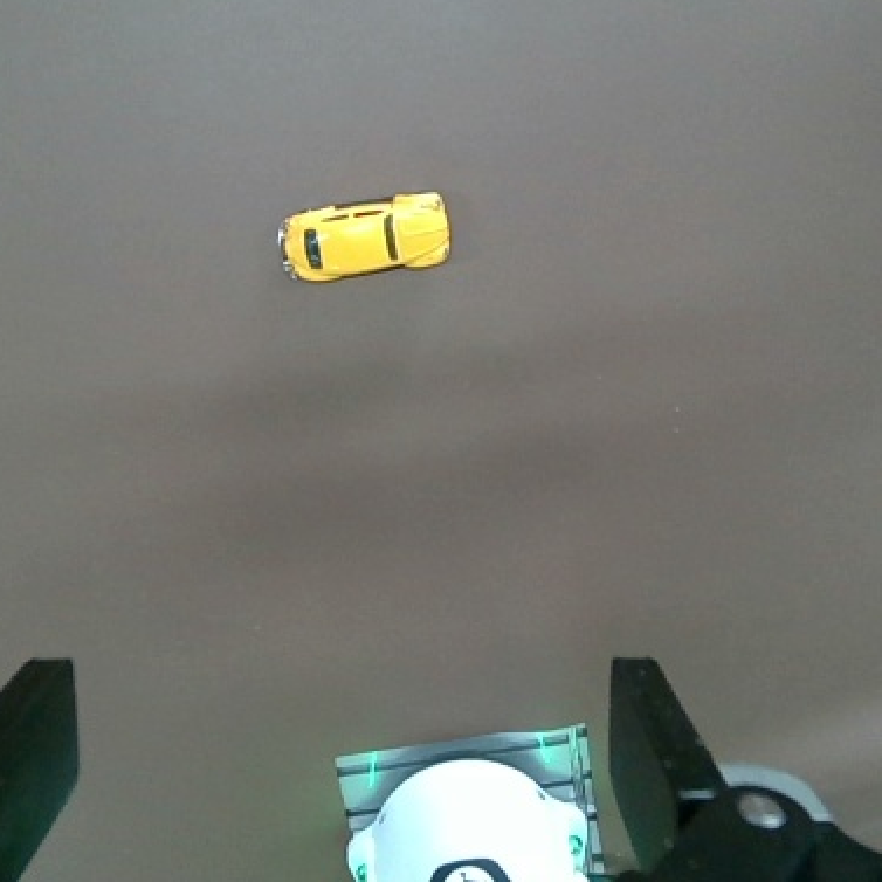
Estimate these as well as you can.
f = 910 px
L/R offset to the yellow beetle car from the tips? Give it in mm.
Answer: 29 millimetres left, more or less.
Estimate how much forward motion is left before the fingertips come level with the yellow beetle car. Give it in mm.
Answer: About 414 millimetres, forward only.
